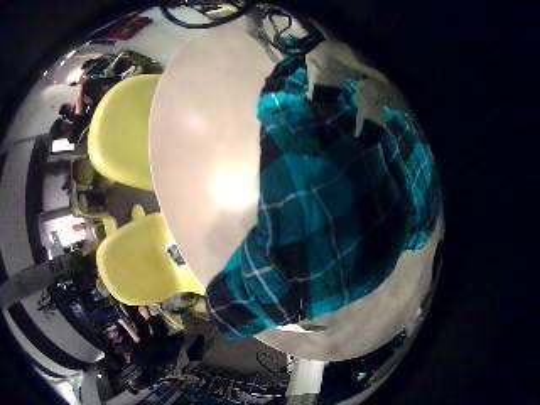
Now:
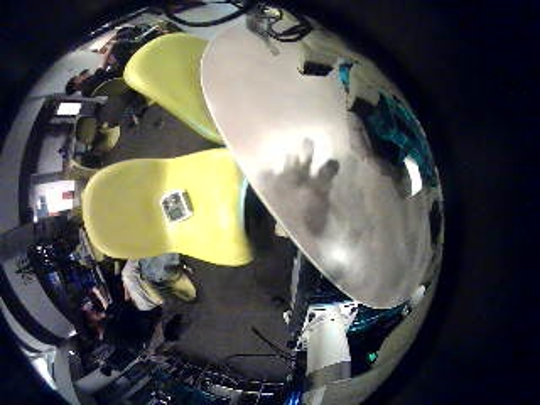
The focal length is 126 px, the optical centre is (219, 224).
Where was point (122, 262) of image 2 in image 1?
hidden
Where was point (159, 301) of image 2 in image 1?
[180, 326]
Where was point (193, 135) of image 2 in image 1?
hidden
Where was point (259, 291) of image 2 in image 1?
hidden
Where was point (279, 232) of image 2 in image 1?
hidden
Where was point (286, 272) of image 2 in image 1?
hidden
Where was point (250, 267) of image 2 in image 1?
hidden
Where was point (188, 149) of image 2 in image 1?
hidden
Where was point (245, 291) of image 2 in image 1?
hidden
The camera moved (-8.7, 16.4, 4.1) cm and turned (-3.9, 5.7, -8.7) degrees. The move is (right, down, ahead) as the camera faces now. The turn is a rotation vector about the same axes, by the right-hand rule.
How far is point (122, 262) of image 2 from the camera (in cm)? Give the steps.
In image 1: hidden, so can't triangulate
Depth ≈ 166.3 cm
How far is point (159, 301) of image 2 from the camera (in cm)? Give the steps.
In image 1: (180, 326)
Lens distortion: too large to triangulate
Depth ≈ 91.2 cm
